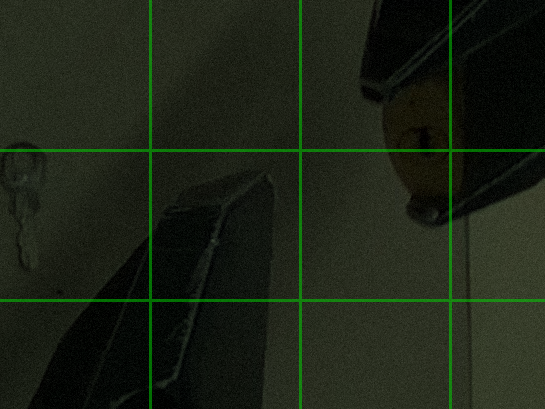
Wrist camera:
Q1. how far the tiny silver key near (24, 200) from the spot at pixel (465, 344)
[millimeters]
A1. 190mm

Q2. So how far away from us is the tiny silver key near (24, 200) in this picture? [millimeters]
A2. 156mm

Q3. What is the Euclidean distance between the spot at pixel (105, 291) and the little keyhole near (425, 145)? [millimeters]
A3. 51mm

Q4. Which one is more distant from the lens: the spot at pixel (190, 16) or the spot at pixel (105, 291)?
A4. The spot at pixel (190, 16)

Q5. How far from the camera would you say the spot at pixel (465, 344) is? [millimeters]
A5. 293mm

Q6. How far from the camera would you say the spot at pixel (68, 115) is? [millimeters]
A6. 168mm

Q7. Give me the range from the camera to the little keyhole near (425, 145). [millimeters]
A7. 107mm

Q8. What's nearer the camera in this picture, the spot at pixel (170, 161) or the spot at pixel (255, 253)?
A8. The spot at pixel (255, 253)

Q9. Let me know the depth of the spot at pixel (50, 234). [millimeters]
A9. 160mm

